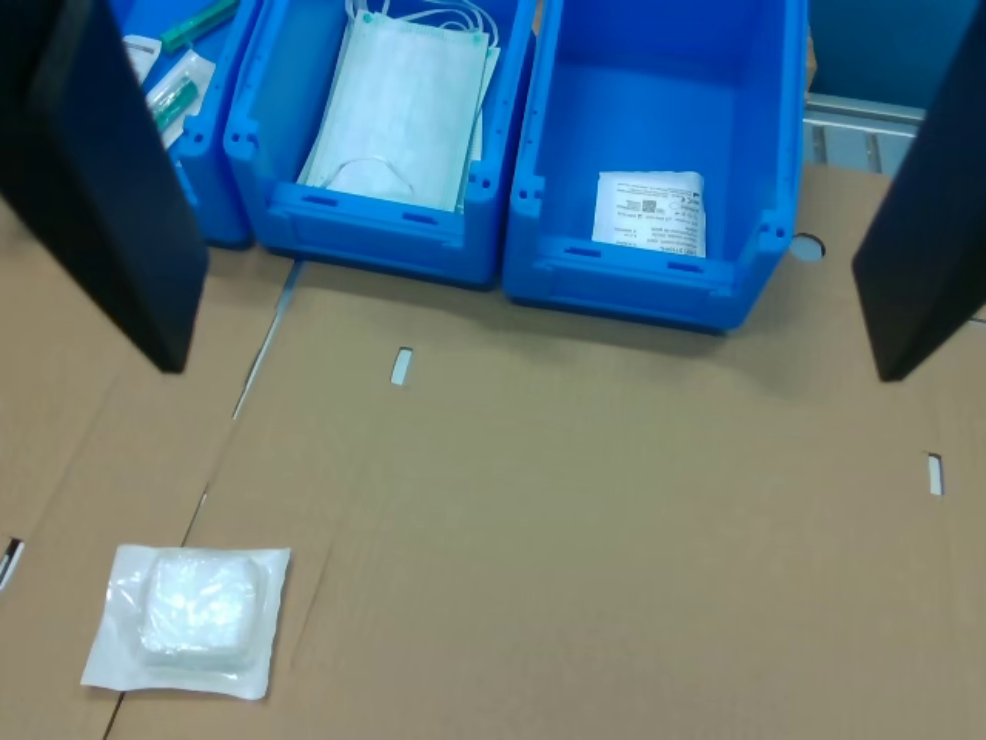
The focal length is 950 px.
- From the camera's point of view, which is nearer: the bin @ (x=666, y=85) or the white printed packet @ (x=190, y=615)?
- The white printed packet.
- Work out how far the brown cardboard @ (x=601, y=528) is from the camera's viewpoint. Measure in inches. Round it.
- About 20 in.
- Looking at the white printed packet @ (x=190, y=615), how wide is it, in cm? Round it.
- About 8 cm.
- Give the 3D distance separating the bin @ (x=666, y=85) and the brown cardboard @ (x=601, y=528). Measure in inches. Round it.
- About 13 in.
